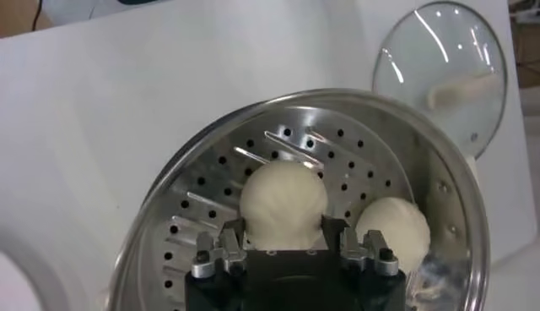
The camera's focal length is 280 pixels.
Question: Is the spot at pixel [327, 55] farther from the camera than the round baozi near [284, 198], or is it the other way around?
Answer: The spot at pixel [327, 55].

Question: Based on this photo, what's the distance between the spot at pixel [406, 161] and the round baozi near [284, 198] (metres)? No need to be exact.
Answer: 0.14 m.

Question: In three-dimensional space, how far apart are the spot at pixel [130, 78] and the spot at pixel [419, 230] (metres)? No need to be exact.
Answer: 0.37 m.

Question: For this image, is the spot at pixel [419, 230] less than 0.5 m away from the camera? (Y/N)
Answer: Y.

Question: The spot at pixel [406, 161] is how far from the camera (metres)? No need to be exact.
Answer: 0.29 m.

